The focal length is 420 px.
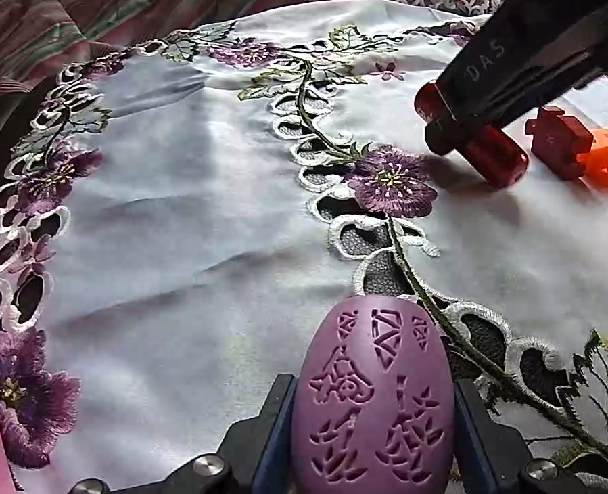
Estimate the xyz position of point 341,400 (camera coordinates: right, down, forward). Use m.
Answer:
(0.008, 0.037, 0.096)

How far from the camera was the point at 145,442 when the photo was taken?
0.357 feet

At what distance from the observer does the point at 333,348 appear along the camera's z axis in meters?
0.107

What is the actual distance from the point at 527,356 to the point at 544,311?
0.025m

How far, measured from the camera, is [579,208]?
0.624 feet

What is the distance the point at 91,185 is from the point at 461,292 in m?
0.191

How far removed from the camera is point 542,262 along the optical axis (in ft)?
0.527

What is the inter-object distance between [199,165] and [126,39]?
477mm

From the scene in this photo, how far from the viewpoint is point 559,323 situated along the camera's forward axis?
13.6 cm

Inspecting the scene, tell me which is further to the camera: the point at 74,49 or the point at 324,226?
the point at 74,49

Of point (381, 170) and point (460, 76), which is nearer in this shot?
point (460, 76)

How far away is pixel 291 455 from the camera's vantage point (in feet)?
0.316

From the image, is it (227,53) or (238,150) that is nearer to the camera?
(238,150)

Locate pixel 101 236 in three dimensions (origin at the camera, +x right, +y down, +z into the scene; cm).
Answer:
(-9.4, -0.6, 17.5)

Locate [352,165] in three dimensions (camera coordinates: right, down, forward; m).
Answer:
(0.024, -0.042, 0.211)

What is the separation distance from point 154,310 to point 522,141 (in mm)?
236

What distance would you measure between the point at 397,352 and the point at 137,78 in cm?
31.4

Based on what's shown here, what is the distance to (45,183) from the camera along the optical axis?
0.209m

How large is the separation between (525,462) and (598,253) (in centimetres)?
14.2

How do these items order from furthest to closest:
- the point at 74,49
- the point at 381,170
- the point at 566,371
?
the point at 74,49
the point at 381,170
the point at 566,371

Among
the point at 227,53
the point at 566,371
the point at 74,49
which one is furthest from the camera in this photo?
the point at 74,49

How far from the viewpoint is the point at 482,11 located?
472 mm

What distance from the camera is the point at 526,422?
0.356ft
